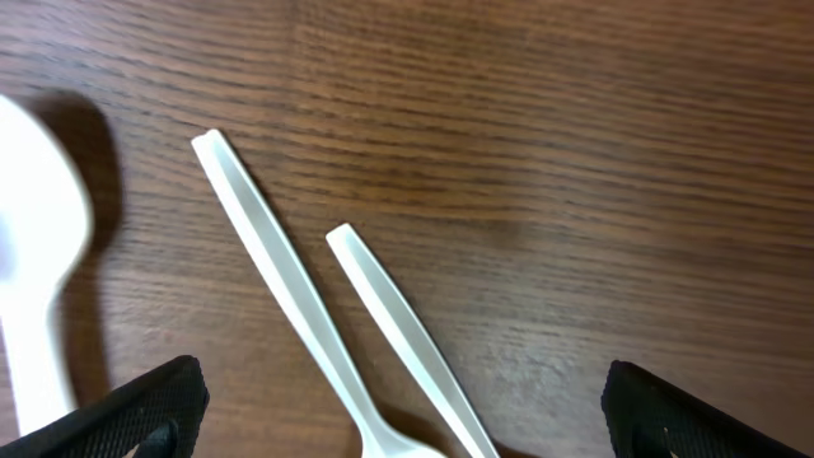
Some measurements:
(1) By how much should the gripper move forward to bring its tips level with the spoon located at (43, 195)? Tell me briefly.
Solution: 0.022 meters ahead.
(2) Tell me how to nudge the arm so it's aiming right at the spoon located at (43, 195). Tell me briefly.
Solution: Jog 0.089 meters left and 0.037 meters up.
